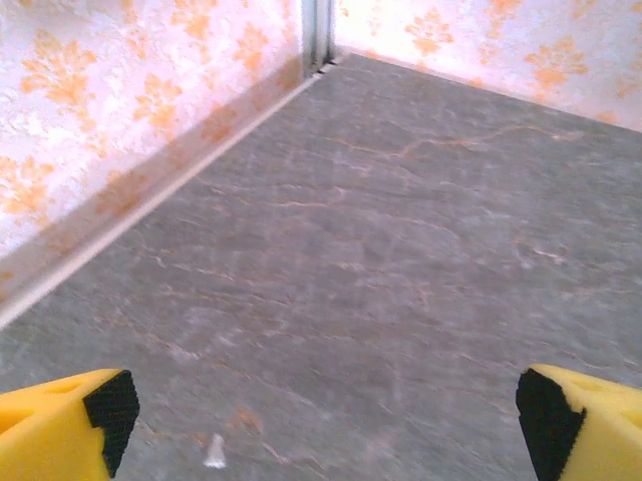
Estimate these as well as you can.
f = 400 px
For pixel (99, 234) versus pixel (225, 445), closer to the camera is pixel (225, 445).
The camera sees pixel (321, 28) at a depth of 51 centimeters.
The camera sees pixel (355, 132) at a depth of 40 centimeters.
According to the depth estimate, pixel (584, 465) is 7 centimeters from the camera.
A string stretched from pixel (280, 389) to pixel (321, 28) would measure 46 centimeters.
